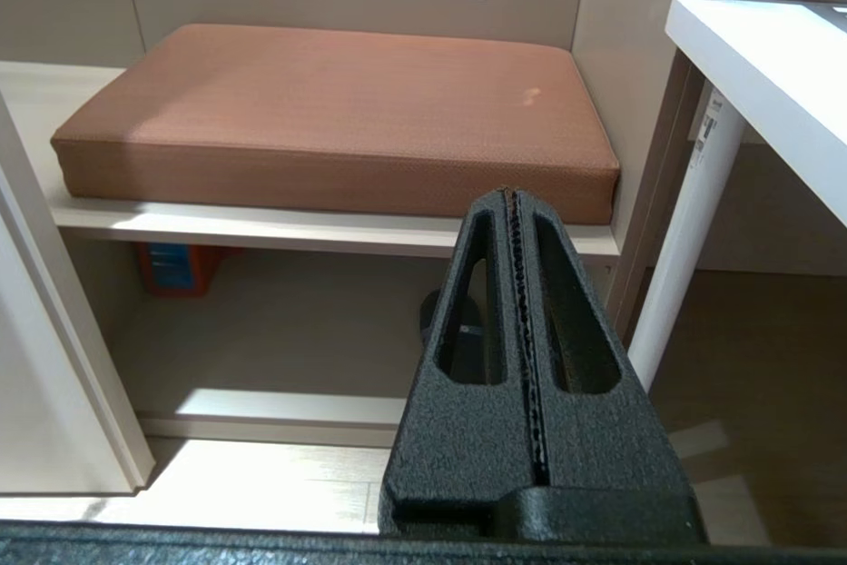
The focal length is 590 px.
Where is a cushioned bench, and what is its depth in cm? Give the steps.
Position in the image: (340, 112)
Opposite edges: (81, 107), (607, 135)
Span in the image = √((607 - 81)² + (135 - 107)²) = 527 px
Actual span ≈ 65.5 cm
Depth = focal length × actual span / span in the image = 590 × 65.5 / 527 = 73.3 cm
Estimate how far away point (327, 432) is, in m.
0.913
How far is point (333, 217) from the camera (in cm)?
72.0
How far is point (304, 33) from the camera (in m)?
1.000
